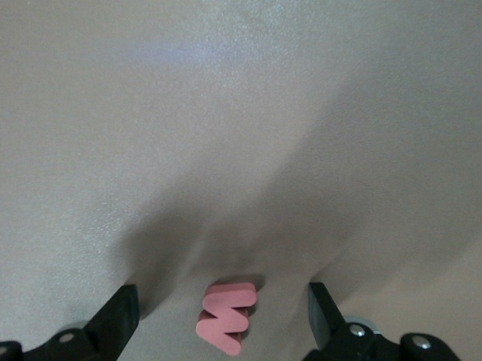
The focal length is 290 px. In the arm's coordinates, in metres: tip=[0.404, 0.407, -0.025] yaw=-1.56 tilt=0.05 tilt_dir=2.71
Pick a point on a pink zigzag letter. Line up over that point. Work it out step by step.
Pink zigzag letter: at (220, 320)
Going straight down, the gripper lands at: (223, 287)
Offset right in the picture ≈ 0.000 m
Offset up in the picture ≈ -0.003 m
Picture right, in the arm's axes = (cos(yaw), sin(yaw)) = (cos(-1.56), sin(-1.56)) = (0.011, -1.000)
Picture up, in the arm's axes = (-sin(yaw), cos(yaw)) = (1.000, 0.011)
Move = offset right · picture right + offset up · picture up = 0.000 · (0.011, -1.000) + (-0.003) · (1.000, 0.011) = (-0.003, 0.000) m
New position = tip + move = (0.404, 0.407) + (-0.003, 0.000) = (0.401, 0.407) m
Distance to move = √((-0.003)² + 0.000²) = 0.003 m
Lined up before moving (within 0.02 m)? 0.003 < 0.02, so yes
